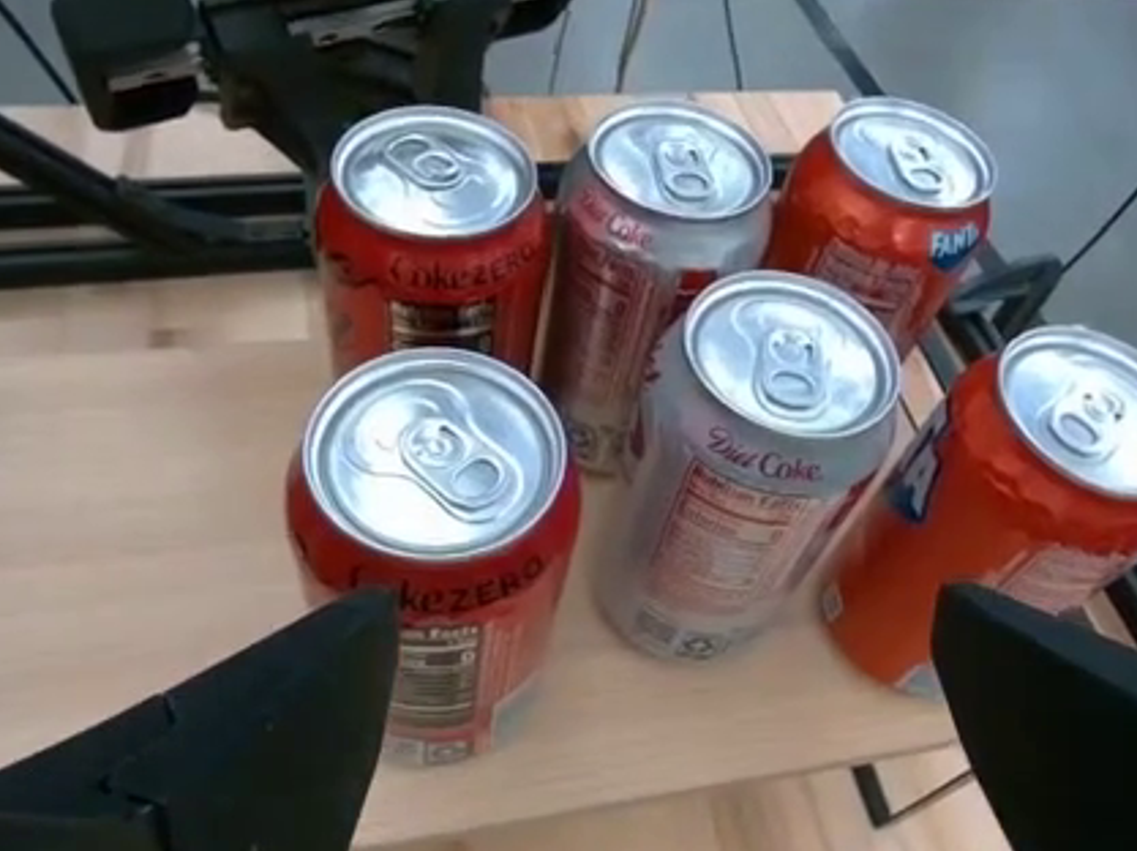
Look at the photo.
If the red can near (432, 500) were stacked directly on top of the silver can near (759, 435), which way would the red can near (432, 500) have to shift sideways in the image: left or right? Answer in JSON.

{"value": "right"}

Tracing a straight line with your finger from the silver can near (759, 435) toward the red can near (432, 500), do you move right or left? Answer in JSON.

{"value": "left"}

